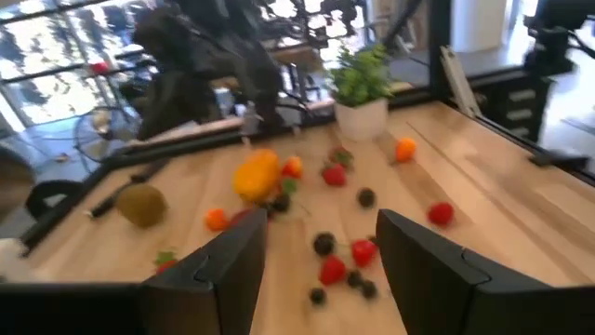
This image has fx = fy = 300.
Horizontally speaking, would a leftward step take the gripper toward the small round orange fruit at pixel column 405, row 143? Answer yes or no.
No

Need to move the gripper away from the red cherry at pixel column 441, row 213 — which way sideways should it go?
Left

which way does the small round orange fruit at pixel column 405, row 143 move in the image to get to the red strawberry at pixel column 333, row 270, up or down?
Down

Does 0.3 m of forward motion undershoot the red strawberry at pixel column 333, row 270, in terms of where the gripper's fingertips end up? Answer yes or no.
No

